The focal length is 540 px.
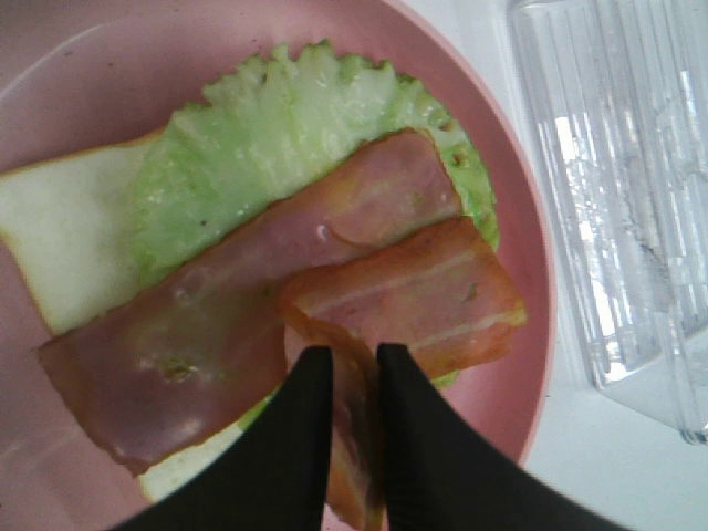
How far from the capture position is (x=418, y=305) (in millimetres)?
171

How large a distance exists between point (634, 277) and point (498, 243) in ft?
0.224

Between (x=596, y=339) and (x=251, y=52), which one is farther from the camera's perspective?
(x=596, y=339)

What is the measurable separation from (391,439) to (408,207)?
0.088 m

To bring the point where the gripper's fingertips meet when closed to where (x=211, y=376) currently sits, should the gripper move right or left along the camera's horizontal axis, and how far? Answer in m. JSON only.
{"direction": "left", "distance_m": 0.036}

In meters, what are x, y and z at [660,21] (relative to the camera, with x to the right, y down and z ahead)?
(0.151, -0.107, 0.270)

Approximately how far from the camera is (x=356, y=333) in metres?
0.161

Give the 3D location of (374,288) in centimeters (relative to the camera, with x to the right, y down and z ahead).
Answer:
(0.7, 1.4, 16.4)

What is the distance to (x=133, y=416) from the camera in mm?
136

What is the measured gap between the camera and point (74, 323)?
0.442 feet

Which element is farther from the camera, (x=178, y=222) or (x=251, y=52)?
(x=251, y=52)

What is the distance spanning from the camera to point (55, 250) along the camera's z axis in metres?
0.133

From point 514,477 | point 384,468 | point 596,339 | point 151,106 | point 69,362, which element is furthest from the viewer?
point 596,339

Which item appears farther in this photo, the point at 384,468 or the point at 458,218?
the point at 458,218

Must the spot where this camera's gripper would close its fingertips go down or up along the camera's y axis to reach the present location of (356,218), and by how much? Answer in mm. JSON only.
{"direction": "up", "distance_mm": 38}

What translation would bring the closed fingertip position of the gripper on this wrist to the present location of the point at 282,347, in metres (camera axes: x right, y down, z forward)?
(-0.019, -0.002, 0.030)

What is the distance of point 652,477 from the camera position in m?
0.270

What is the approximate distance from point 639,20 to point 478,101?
0.453ft

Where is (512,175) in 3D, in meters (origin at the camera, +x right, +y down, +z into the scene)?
(0.056, -0.023, 0.190)

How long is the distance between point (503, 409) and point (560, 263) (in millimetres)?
76

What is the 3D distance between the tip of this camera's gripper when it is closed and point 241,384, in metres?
0.038

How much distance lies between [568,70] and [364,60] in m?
0.119

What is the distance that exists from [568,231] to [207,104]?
0.167m

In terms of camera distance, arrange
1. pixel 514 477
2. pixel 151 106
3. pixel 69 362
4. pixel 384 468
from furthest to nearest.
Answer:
pixel 151 106 → pixel 69 362 → pixel 384 468 → pixel 514 477

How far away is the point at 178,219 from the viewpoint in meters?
0.142

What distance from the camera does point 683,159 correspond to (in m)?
0.277

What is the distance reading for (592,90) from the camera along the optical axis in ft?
0.817
